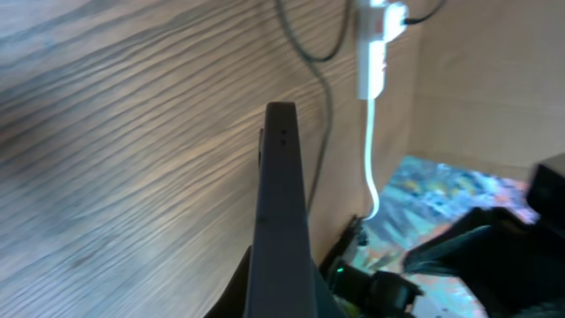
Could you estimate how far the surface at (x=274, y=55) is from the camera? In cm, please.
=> 30.9 cm, roughly.
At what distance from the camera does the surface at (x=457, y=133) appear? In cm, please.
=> I'd say 84.9 cm.
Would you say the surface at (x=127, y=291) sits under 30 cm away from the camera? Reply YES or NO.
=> YES.
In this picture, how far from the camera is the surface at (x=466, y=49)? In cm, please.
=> 72.9 cm.
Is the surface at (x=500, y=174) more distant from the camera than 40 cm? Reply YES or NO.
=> YES.
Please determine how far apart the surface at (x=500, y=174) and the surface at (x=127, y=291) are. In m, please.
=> Estimated: 0.972 m.
